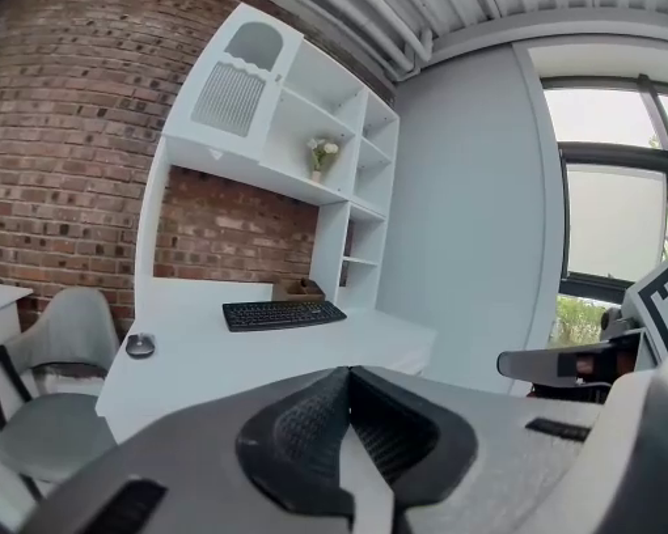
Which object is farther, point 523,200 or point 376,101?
point 376,101

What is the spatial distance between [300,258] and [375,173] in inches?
26.06

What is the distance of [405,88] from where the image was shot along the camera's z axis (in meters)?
1.357

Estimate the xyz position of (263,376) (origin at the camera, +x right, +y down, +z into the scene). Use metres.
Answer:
(-0.143, 0.220, 0.360)

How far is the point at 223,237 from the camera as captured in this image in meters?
0.826

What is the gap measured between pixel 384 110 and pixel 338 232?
0.802 meters

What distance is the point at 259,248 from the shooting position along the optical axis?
0.941 m

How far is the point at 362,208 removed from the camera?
0.908 meters

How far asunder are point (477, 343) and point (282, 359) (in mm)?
988

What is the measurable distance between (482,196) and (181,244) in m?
1.494

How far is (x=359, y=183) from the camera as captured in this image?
1176 millimetres

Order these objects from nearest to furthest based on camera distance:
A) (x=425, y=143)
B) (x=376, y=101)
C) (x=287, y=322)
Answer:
(x=287, y=322), (x=376, y=101), (x=425, y=143)

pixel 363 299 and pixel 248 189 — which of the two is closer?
pixel 248 189

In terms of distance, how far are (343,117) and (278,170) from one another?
0.601m

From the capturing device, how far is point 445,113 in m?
1.066

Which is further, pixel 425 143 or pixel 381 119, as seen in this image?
pixel 425 143

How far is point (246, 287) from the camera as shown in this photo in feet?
2.771

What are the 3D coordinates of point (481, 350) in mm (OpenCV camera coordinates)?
(766, 438, 837)

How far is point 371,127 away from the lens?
1139mm

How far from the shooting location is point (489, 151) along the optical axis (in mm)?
868

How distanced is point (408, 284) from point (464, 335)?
1.493 ft

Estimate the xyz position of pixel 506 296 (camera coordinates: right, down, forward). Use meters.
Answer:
(0.854, 0.146, 0.783)

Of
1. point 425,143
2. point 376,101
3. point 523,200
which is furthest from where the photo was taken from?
point 425,143
